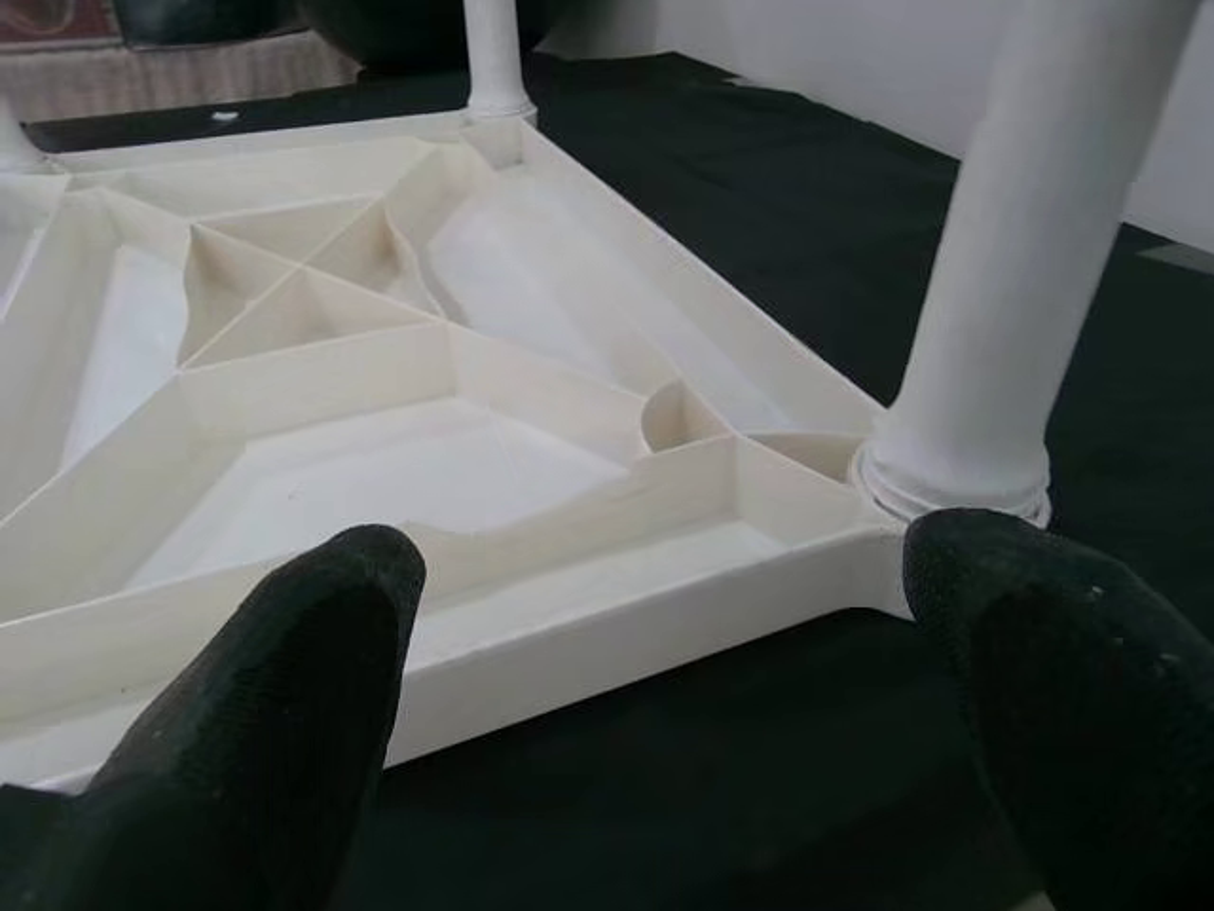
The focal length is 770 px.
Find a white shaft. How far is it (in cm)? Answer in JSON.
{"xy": [1085, 71], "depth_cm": 14.8}
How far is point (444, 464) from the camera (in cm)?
28.2
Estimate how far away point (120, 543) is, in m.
0.240
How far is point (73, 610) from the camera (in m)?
0.189
